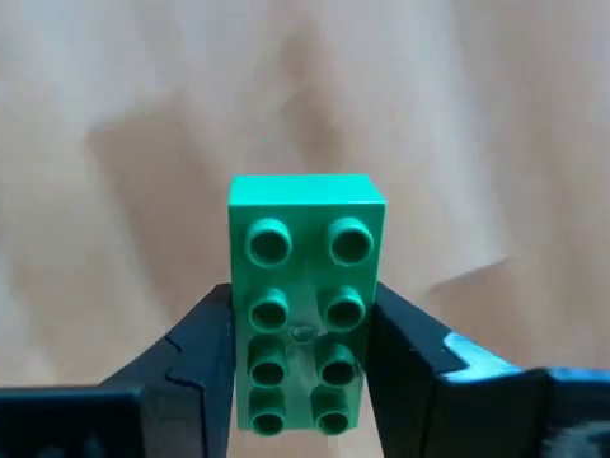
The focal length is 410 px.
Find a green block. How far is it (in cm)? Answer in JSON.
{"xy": [304, 299], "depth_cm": 9.0}
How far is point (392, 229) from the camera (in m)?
0.157
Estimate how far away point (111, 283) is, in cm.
16.1
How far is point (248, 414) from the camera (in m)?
0.101
